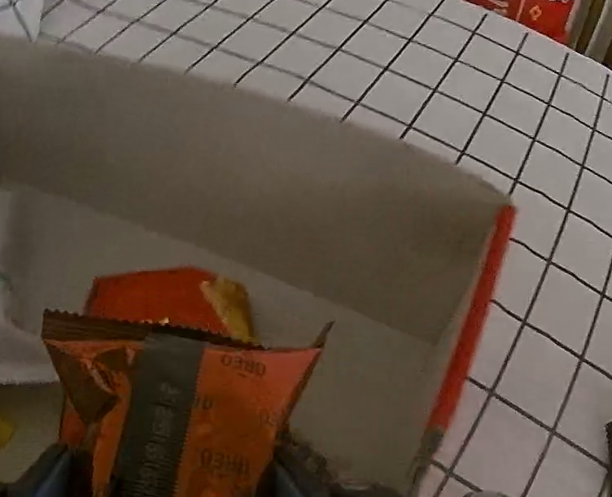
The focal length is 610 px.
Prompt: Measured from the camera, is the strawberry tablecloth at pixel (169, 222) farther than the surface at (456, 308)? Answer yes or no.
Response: No strawberry tablecloth in this image.

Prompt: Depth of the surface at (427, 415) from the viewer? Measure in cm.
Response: 16.8 cm.

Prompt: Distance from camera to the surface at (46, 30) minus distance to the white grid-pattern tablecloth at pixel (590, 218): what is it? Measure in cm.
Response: 7.9 cm.

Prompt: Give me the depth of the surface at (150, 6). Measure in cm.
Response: 45.1 cm.

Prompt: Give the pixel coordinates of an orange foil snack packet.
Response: (183, 414)

